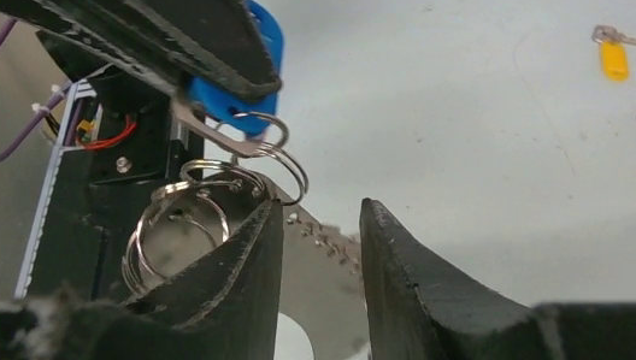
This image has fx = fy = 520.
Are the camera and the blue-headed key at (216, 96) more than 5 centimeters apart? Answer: yep
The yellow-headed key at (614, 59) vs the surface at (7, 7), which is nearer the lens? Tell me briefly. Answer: Looks like the surface at (7, 7).
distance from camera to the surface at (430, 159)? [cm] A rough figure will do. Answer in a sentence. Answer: It's about 44 centimeters away.
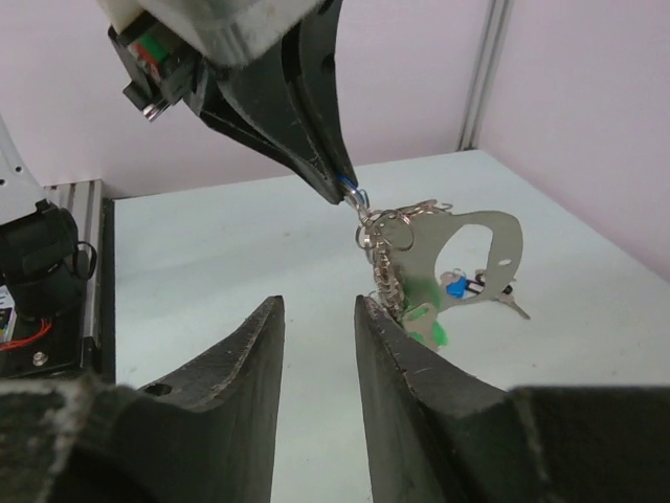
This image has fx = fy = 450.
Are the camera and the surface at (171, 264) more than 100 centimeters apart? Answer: nope
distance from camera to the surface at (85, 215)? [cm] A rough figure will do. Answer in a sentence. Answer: It's about 67 centimeters away.
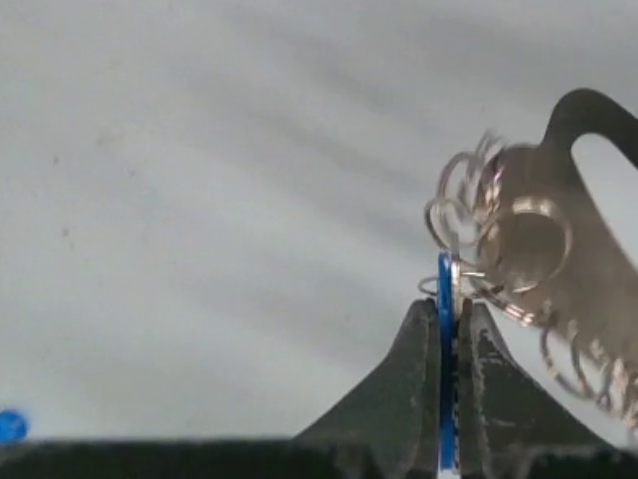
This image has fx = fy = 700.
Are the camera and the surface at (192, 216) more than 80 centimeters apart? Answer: nope
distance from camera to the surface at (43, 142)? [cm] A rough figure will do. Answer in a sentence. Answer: It's about 49 centimeters away.
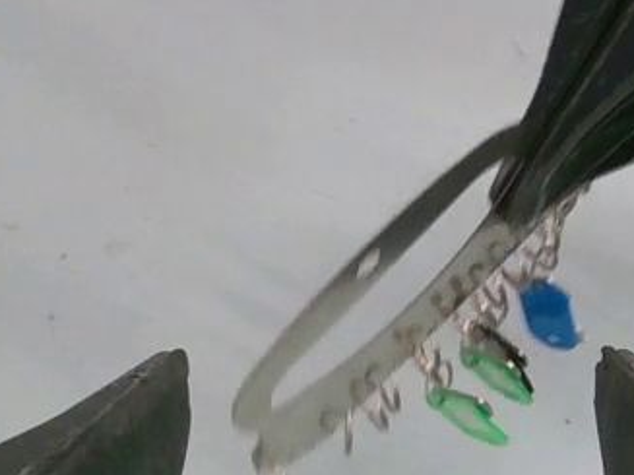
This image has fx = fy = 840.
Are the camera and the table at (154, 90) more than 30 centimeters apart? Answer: yep
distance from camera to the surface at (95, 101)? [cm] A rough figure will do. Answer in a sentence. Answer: It's about 67 centimeters away.
